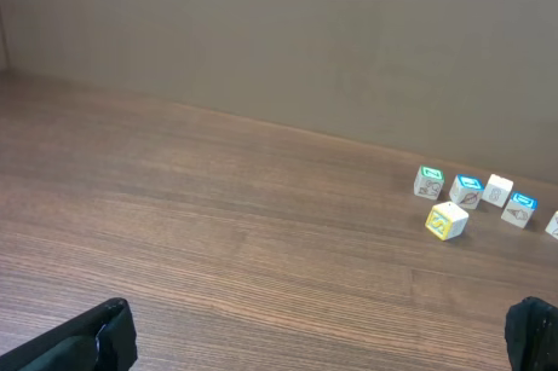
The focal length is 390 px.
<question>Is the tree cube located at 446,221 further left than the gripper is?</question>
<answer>no</answer>
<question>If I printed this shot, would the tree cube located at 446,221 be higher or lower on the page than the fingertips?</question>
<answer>higher</answer>
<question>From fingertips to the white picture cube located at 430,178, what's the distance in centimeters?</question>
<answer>42.4</answer>
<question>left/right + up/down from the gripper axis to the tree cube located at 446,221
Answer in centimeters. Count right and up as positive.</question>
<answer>(12.7, -15.7)</answer>
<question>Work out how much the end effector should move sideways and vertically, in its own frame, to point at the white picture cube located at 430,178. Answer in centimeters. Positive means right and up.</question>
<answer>(12.8, -14.5)</answer>
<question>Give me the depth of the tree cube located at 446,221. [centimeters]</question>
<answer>42.8</answer>
